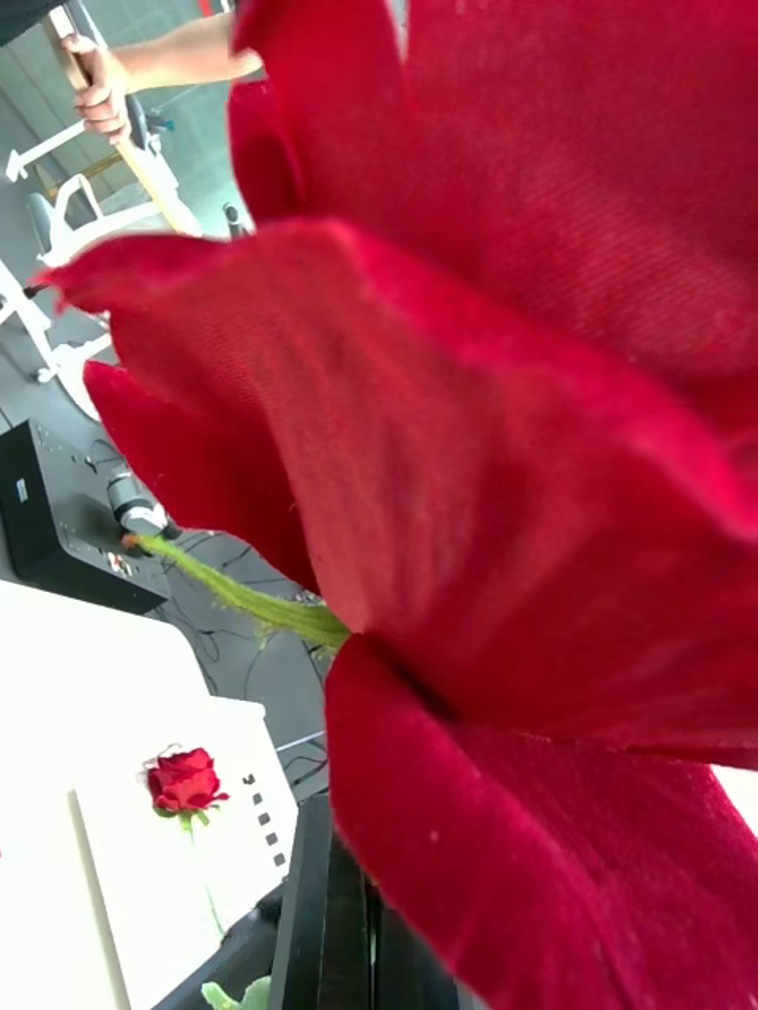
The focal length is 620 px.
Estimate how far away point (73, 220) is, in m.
2.636
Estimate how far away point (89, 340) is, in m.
3.646
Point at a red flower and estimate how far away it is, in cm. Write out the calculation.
Position in the image: (188, 780)
Endpoints: (151, 791), (215, 775)
Size in the image = sqrt((215 - 151)^2 + (791 - 775)^2) = 66 px
Actual size: about 7.7 cm
Depth = focal length * actual size / size in the image = 620 * 7.7 / 66 = 72.3 cm
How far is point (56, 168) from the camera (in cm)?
428.5
